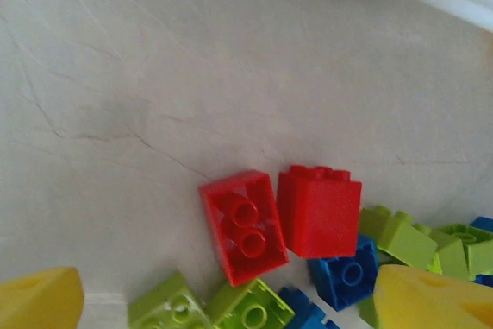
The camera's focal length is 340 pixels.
Operator: If a pointer moved straight across the picture from left to right, would it pass the blue lego at [344, 280] before the lime green brick at [248, 312]?
Robot: No
Operator: Counting items across the picture from one side, which side, right or left, should you count from for the lime green brick at [248, 312] to be counted after the blue lego at [344, 280]?
Robot: Right
